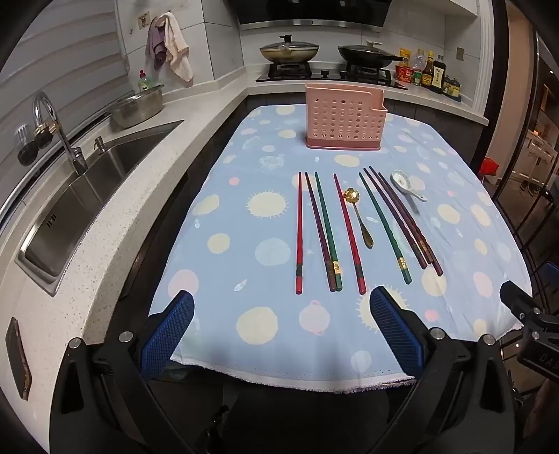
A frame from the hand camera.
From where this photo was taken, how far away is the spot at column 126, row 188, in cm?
32.0 cm, roughly.
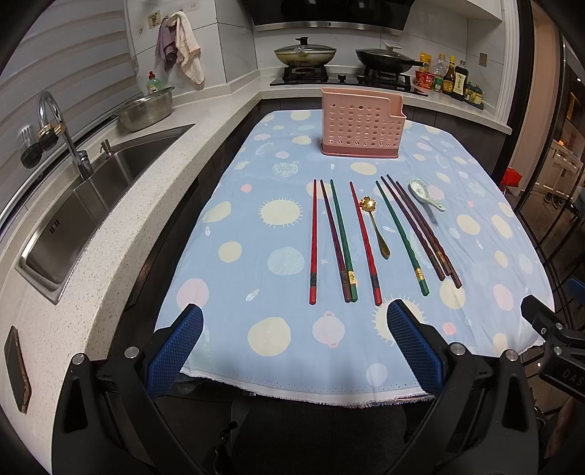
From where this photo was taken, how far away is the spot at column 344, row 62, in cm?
106.8 cm, roughly.
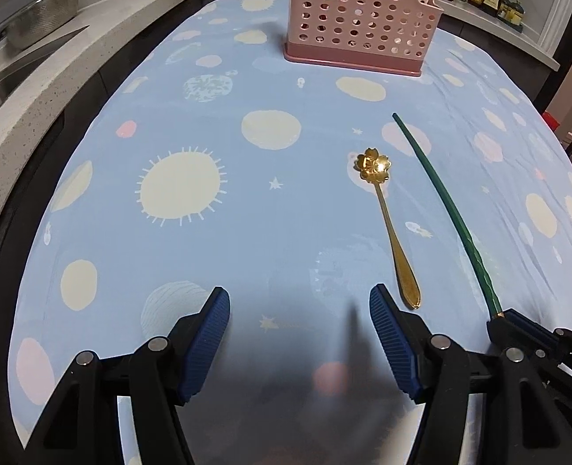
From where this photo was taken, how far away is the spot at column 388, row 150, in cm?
20.6 cm, roughly.
